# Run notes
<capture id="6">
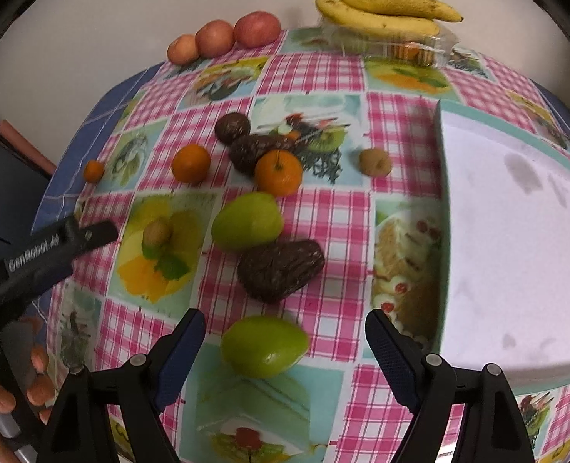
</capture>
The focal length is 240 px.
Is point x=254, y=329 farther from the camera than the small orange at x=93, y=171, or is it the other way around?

The small orange at x=93, y=171 lies farther out.

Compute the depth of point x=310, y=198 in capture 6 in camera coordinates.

I'd say 18.0 cm.

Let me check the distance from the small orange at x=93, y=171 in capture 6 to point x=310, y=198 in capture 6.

That's roughly 31.2 cm.

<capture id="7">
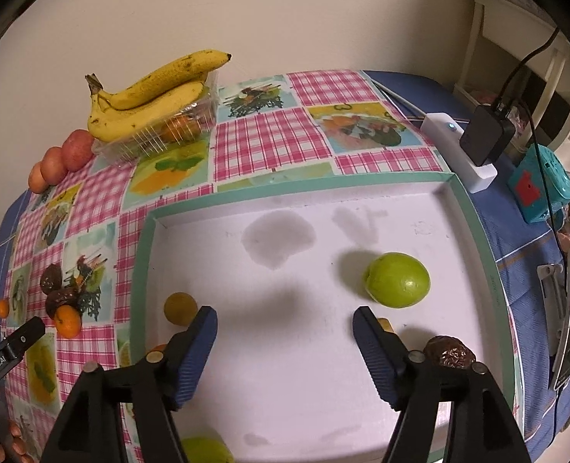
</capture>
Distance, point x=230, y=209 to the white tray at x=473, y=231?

Just about 22.1 cm.

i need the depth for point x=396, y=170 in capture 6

It's about 17.4 cm away.

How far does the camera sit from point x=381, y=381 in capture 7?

6.7 cm.

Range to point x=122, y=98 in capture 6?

Roughly 38.2 cm.

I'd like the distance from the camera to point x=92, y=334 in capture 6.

I'd say 17.7 cm.

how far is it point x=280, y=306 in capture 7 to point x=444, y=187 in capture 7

Somewhere around 19.0 cm.

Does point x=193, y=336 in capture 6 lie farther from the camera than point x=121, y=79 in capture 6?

No

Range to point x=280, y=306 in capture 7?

It's about 16.7 cm away.

